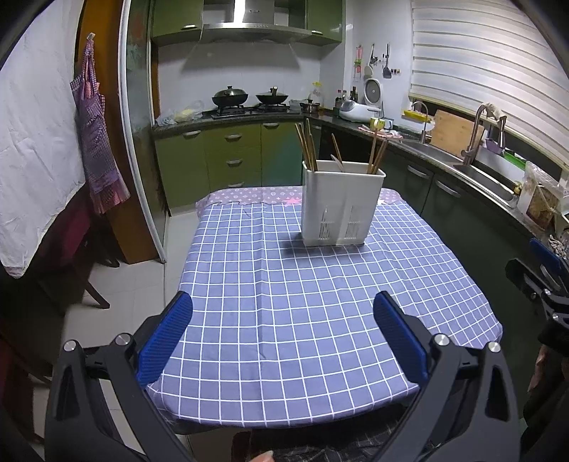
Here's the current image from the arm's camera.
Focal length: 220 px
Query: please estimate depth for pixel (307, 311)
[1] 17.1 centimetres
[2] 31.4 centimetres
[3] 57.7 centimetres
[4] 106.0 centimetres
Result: 2
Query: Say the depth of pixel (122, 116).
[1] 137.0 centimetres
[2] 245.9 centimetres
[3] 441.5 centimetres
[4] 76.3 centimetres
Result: 4
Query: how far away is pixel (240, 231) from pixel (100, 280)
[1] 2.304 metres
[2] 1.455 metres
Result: 2
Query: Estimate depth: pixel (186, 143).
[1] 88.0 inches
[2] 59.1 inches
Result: 2
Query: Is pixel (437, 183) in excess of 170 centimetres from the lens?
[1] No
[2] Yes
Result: 1
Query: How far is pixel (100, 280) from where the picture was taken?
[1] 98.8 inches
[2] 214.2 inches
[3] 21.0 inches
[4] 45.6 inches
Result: 4
